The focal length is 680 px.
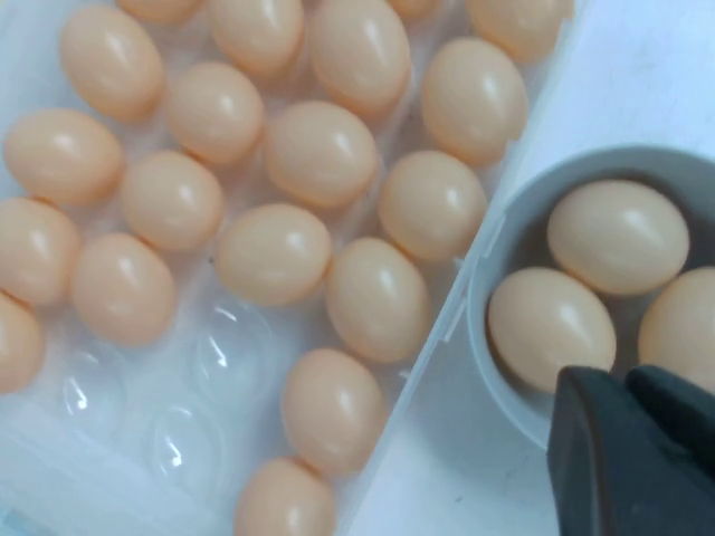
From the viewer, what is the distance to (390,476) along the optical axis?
12.23 inches

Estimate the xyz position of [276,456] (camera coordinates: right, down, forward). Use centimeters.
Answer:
(-3.8, 8.3, 30.9)

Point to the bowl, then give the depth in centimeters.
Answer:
[493,256], 28.5 centimeters

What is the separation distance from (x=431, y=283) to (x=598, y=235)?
72 mm

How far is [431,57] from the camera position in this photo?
31.9 centimetres

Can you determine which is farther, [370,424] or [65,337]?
[65,337]

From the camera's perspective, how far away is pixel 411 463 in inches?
12.22

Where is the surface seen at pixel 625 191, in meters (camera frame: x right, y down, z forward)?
(0.101, -0.032, 0.262)

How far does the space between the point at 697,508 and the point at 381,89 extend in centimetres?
24.8

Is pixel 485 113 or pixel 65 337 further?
pixel 65 337

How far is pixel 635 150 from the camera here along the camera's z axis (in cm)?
25.6

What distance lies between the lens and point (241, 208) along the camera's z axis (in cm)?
32.2

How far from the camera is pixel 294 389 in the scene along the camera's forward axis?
0.912 ft

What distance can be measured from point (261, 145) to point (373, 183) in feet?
0.182

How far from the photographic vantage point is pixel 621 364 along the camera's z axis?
0.286m

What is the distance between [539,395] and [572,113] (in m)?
0.129

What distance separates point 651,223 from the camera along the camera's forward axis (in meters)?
0.256

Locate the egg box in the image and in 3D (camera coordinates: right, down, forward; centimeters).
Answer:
(111, 394), at (-12.0, 5.8, 33.0)
